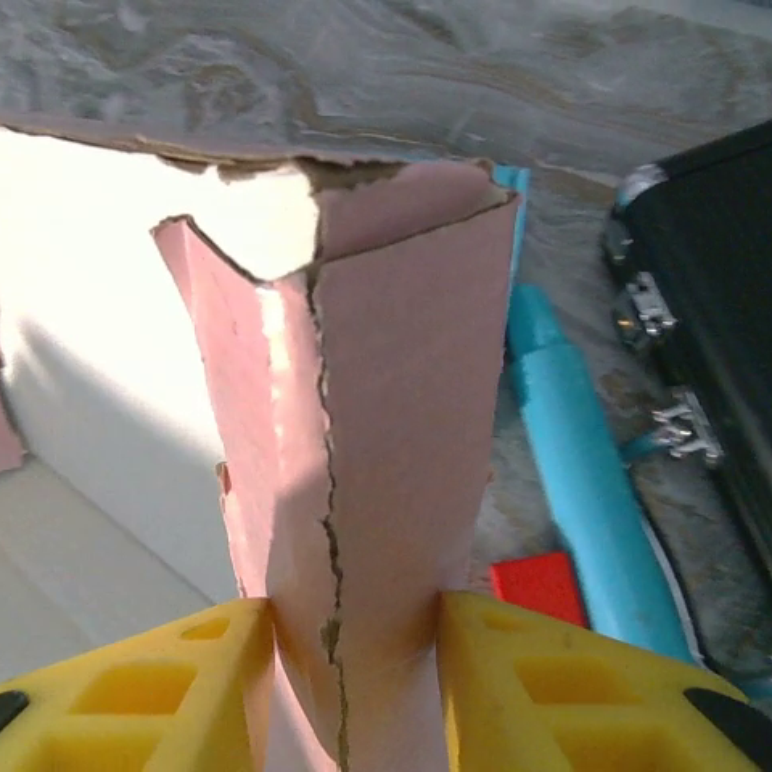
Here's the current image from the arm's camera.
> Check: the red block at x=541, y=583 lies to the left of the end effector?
no
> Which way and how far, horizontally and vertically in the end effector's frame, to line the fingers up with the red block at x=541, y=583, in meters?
Right by 0.074 meters and down by 0.100 meters.
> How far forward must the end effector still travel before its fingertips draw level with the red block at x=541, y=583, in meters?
Roughly 0.117 meters.
